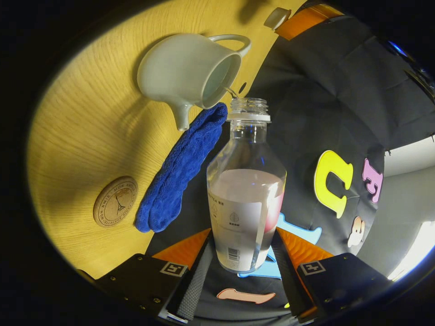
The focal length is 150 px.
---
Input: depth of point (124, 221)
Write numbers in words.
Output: two hundred eleven millimetres
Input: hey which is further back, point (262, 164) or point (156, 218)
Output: point (156, 218)
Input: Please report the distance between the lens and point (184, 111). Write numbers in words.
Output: one hundred thirteen millimetres
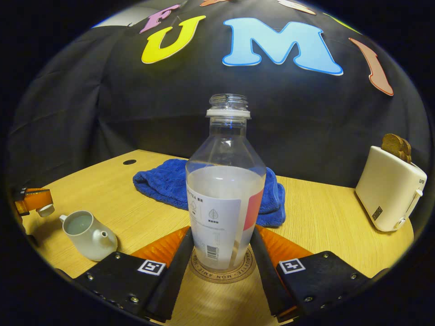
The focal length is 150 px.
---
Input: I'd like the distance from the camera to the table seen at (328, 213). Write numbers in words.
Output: two hundred nineteen millimetres
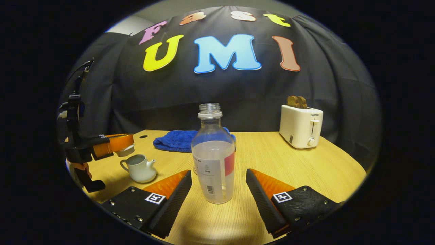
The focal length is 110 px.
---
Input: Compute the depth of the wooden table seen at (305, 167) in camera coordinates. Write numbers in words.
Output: two hundred seven millimetres
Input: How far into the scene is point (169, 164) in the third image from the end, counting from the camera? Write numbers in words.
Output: two hundred eighty-eight millimetres
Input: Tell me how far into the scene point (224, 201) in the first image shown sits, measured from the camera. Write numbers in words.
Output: eighty-two millimetres
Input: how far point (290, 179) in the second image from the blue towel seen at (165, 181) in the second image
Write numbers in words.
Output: three hundred forty-six millimetres
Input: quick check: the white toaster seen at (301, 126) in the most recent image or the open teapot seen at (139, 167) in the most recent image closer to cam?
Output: the open teapot
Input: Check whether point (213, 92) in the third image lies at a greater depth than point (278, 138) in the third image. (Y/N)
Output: Y
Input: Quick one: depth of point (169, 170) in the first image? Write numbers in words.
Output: two hundred ninety-two millimetres
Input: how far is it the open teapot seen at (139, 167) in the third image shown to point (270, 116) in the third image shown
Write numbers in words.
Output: six hundred five millimetres
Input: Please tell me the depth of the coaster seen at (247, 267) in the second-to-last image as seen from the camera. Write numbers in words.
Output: one hundred twenty-eight millimetres
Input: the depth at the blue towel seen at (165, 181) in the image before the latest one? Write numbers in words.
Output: three hundred twenty-five millimetres
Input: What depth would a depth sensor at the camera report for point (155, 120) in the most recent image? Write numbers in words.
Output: six hundred seventy-six millimetres
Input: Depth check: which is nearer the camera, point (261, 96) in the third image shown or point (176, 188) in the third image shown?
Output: point (176, 188) in the third image shown
